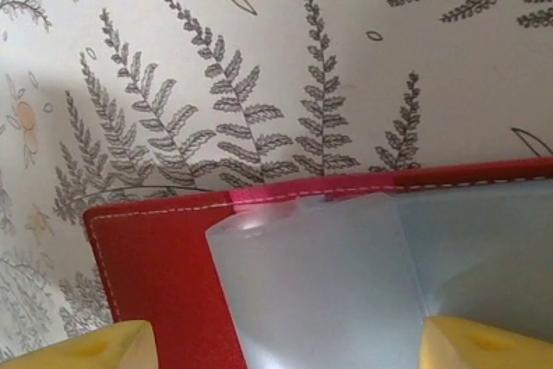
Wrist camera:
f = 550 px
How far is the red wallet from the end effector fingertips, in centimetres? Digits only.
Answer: 6.6
